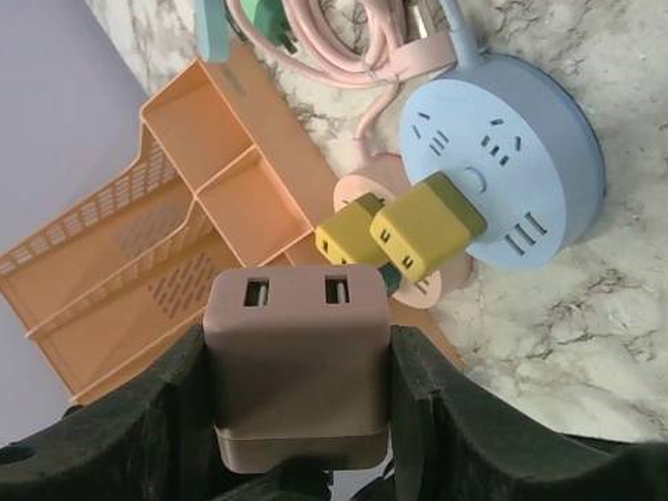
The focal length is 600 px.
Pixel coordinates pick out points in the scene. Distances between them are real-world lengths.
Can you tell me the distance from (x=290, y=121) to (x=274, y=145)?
25mm

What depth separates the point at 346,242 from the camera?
0.368 metres

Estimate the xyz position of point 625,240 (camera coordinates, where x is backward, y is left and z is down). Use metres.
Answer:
(-0.284, -0.138, -0.005)

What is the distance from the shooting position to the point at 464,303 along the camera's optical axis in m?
0.436

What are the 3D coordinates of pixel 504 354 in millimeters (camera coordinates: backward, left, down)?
(-430, -122, 75)

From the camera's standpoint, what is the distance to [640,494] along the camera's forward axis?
3.9 cm

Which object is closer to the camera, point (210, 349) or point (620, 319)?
point (210, 349)

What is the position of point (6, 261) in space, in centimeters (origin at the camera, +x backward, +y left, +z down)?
(-64.1, 35.1, 1.2)

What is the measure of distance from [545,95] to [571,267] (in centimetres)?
10.5

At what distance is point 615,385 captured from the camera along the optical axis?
0.349 m

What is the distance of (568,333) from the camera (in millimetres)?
358

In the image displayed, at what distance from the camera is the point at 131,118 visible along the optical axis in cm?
81.6

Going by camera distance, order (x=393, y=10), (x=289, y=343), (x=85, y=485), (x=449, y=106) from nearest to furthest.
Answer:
(x=85, y=485) → (x=289, y=343) → (x=449, y=106) → (x=393, y=10)

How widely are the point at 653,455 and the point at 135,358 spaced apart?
0.709 m

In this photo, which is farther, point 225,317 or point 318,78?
point 318,78

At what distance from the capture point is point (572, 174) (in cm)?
26.0

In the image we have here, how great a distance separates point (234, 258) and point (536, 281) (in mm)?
476

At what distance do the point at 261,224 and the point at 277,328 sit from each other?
39.7 centimetres

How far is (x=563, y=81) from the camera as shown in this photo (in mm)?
265

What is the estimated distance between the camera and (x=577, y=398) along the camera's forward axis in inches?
15.30

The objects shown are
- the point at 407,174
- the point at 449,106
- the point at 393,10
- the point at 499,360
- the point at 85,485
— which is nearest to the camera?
the point at 85,485

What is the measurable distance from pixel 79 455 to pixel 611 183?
0.262 m

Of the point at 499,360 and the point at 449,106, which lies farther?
the point at 499,360
